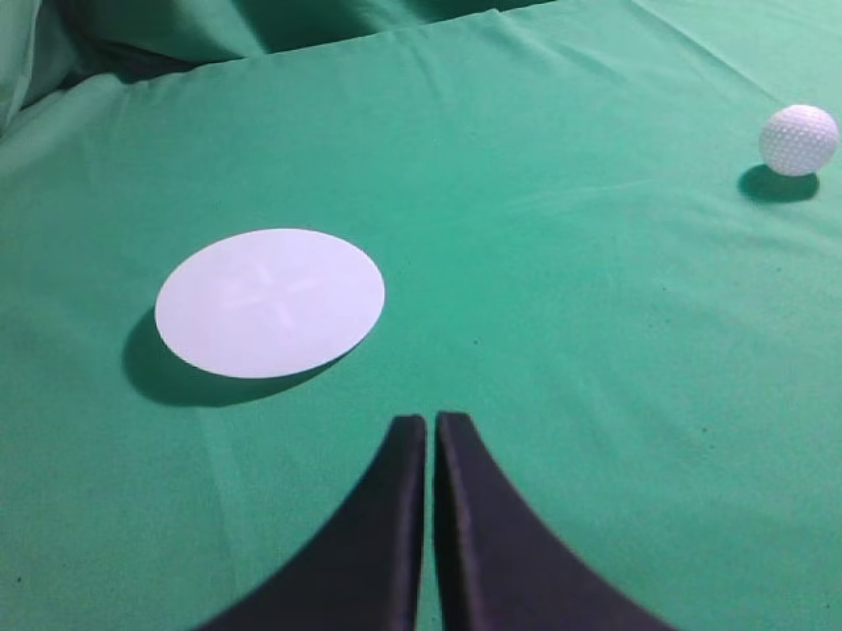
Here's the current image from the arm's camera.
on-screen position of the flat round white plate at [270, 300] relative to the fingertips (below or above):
above
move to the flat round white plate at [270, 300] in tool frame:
left by 8.4 centimeters, down by 5.3 centimeters, forward by 21.7 centimeters
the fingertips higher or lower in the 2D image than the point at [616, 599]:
higher
